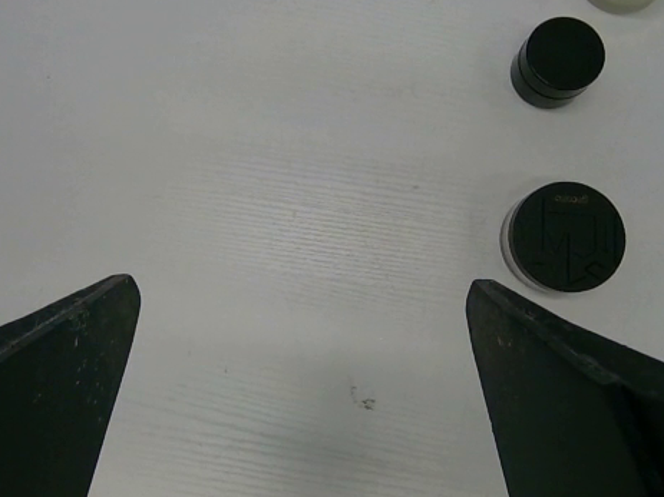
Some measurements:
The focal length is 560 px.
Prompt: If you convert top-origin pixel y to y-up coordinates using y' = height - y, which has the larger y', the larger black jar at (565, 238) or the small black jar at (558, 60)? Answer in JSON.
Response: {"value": "the small black jar"}

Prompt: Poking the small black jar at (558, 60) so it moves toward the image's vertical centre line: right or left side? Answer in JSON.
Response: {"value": "right"}

